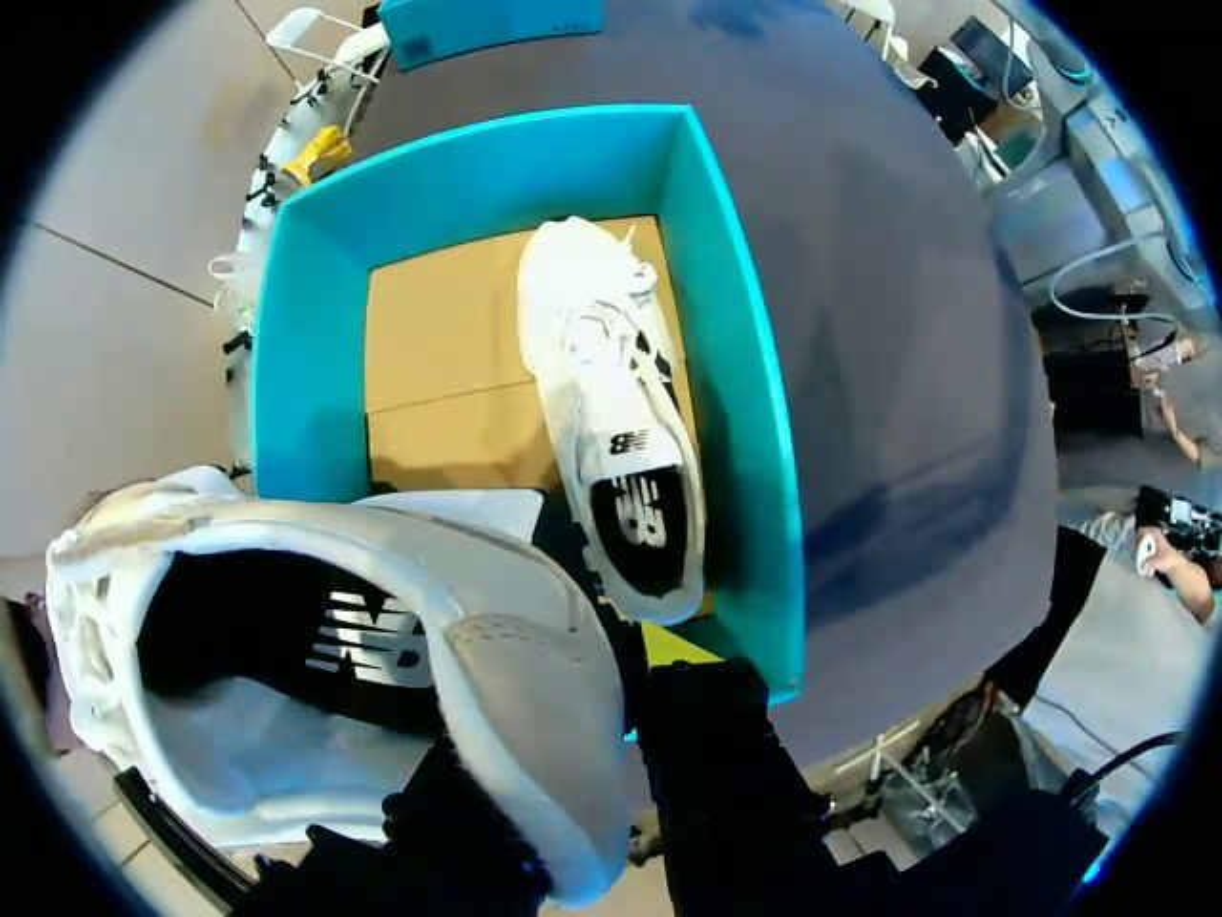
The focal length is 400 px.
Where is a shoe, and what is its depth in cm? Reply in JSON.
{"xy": [587, 300], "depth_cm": 22.8}
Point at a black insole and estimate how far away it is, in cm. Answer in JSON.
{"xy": [638, 511], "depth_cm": 27.0}
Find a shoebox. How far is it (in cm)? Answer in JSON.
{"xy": [392, 381], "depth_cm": 30.8}
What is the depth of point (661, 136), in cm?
20.9
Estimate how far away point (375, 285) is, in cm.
30.8
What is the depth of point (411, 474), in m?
0.309
